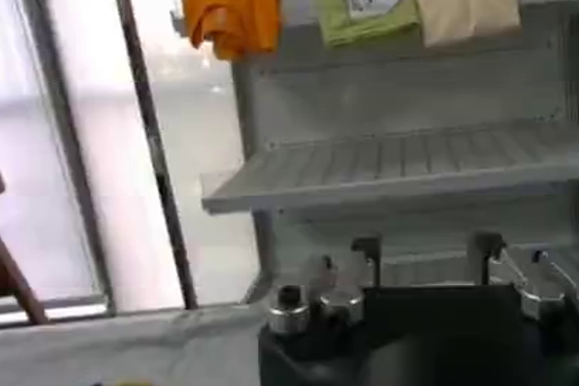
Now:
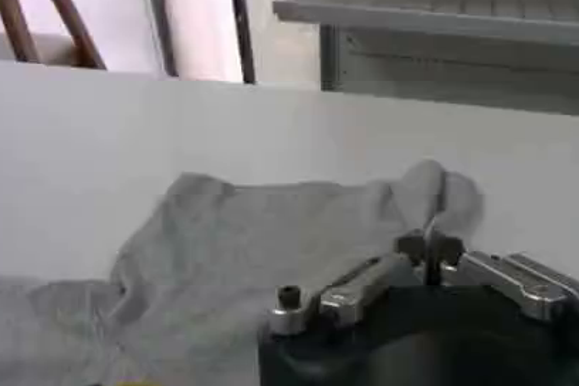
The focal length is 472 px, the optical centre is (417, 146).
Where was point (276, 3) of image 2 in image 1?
[204, 200]
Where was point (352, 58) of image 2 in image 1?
[285, 229]
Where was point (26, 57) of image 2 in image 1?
out of view
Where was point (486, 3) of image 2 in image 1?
[397, 163]
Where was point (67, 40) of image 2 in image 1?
out of view
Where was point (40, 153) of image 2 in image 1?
out of view
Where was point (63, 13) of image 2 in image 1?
out of view
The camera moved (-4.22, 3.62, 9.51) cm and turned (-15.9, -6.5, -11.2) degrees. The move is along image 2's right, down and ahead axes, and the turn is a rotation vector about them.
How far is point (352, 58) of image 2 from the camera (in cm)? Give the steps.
Match in image 1: (285, 229)
Lens distortion: small
Without the rotation = (285, 229) rotated by (15.9, 6.5, 11.2) degrees = (341, 76)
Parallax in y = 76 − 58 = 18 px
Pixels from centre = 76 − 146 = -70 px
Depth = (focal length × move down − pixels from centre × move ahead) / parallax = (472 × 3.62 − (-70) × 9.51) / 18 = (1708.64 − (-665.7)) / 18 = 2374.34 / 18 = 131.9 cm
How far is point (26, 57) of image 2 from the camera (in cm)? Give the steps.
Match in image 1: out of view, so can't triangulate
Depth by eye ≈ 114.6 cm
